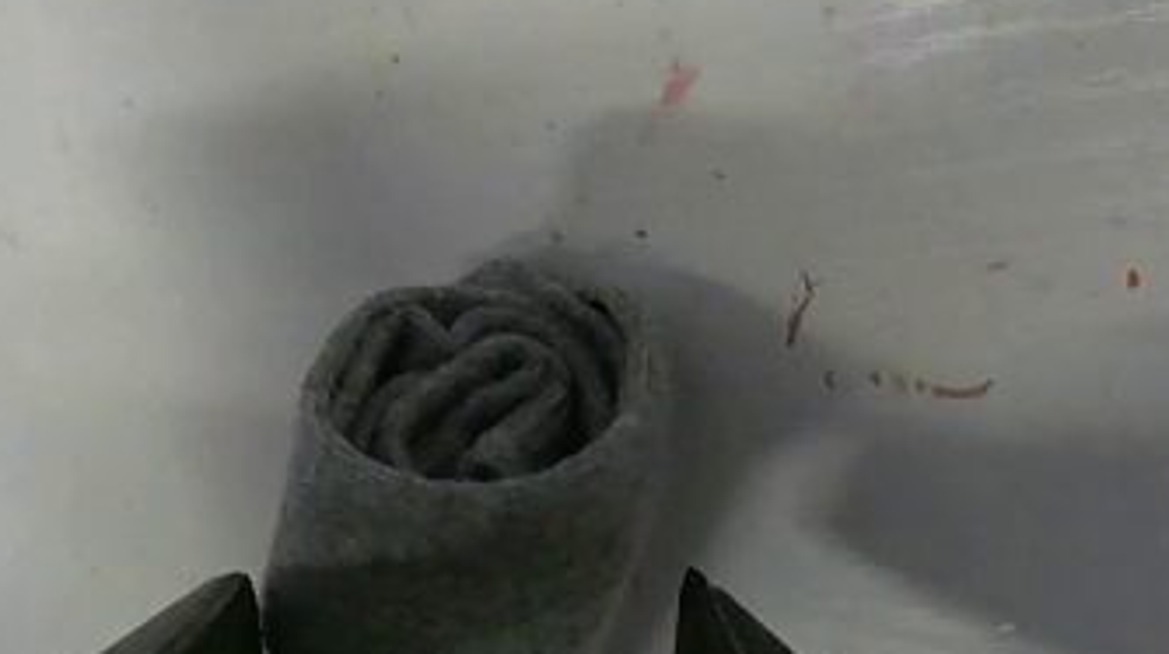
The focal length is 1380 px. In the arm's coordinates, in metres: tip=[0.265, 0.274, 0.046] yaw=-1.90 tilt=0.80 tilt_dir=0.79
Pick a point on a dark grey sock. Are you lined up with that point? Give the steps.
Dark grey sock: pixel (488, 417)
Where the gripper would land, going straight down: (461, 617)
Offset right in the image ≈ -0.005 m
Offset up in the image ≈ 0.018 m
Image right, in the arm's axes = (cos(yaw), sin(yaw)) = (cos(-1.90), sin(-1.90)) = (-0.323, -0.946)
Image up, in the arm's axes = (-sin(yaw), cos(yaw)) = (0.946, -0.323)
Move = offset right · image right + offset up · image up = -0.005 · (-0.323, -0.946) + 0.018 · (0.946, -0.323) = (0.019, -0.001) m
Goal = tip + move = (0.265, 0.274) + (0.019, -0.001) = (0.284, 0.273) m
Length of the move = √(0.019² + (-0.001)²) = 0.019 m
Lined up (within 0.02 m)? 0.019 < 0.02, so yes
